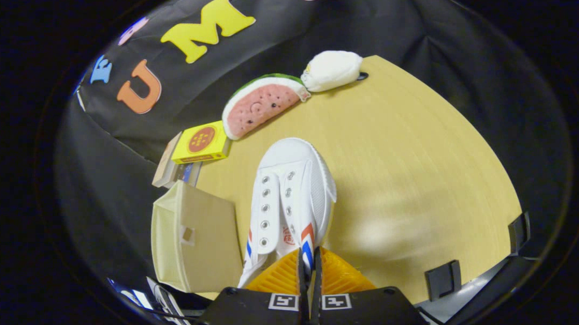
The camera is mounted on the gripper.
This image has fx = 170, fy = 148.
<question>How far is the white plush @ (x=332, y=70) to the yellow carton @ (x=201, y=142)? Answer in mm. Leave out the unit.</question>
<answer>523</answer>
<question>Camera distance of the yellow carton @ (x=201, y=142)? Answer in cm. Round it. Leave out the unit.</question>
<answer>59</answer>
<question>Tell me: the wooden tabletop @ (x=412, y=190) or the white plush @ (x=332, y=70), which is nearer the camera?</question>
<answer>wooden tabletop</answer>
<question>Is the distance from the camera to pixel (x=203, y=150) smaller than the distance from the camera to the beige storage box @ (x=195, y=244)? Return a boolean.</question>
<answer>False</answer>
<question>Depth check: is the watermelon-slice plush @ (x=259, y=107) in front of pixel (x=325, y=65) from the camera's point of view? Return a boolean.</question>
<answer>False</answer>
